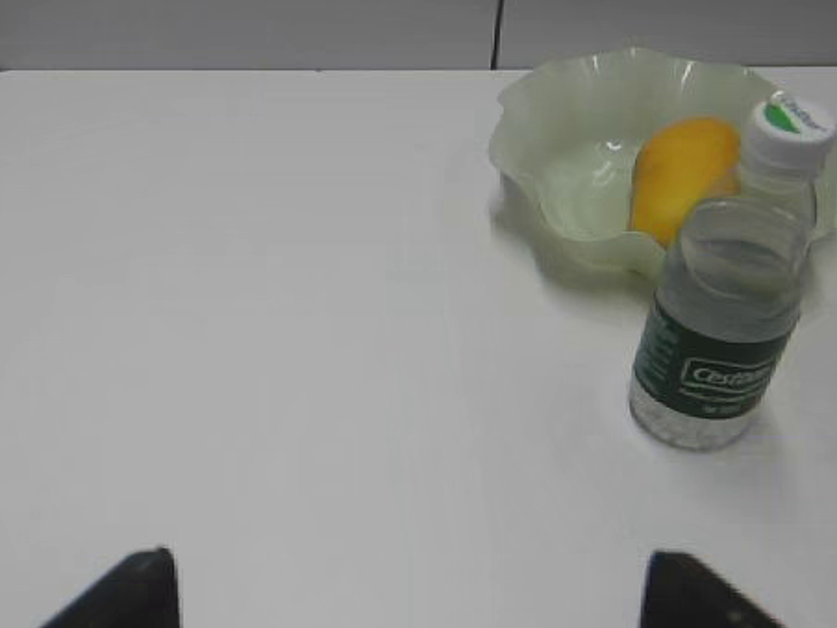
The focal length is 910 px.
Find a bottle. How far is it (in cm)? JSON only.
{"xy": [724, 312], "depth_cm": 38.2}
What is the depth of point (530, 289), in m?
0.526
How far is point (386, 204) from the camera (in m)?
0.581
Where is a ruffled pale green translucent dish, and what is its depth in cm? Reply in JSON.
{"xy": [576, 119], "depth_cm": 60.8}
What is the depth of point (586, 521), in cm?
41.7
